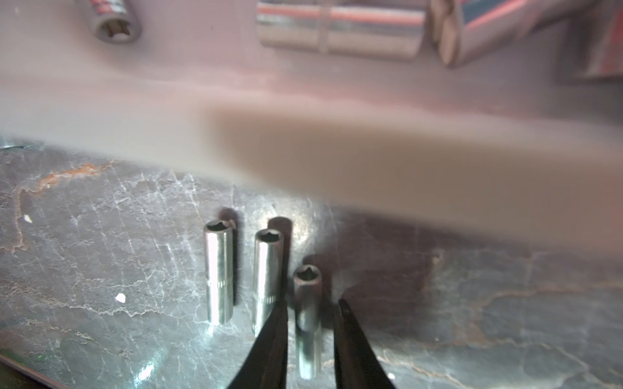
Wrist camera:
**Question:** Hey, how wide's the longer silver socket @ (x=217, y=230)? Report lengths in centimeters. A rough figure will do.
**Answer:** 1 centimeter

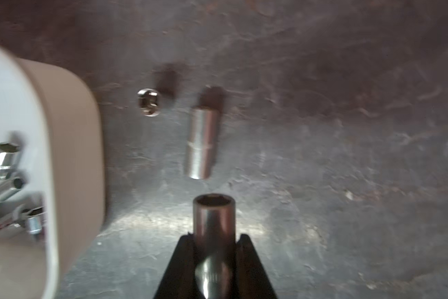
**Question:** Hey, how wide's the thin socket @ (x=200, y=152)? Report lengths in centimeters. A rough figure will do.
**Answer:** 2 centimeters

